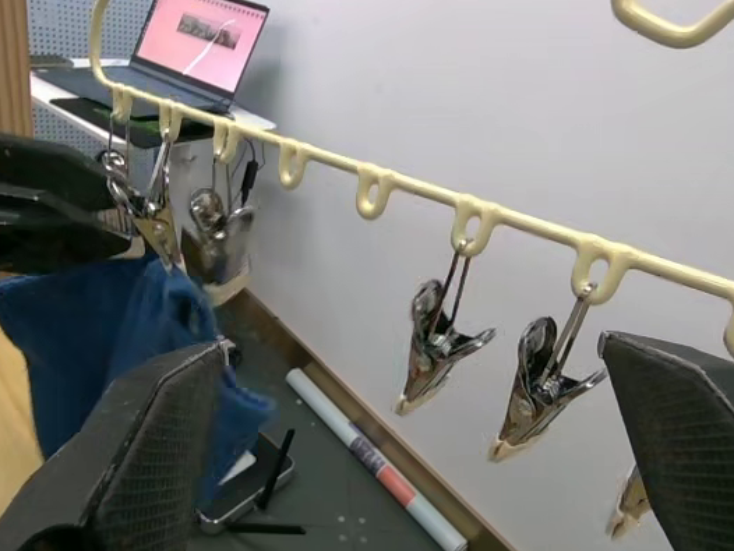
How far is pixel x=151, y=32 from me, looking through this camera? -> 134.2 centimeters.
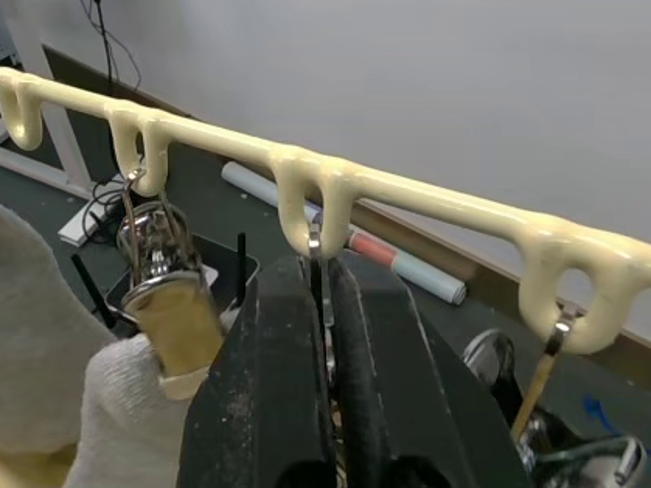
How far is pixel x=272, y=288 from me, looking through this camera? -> 8.3 centimeters.
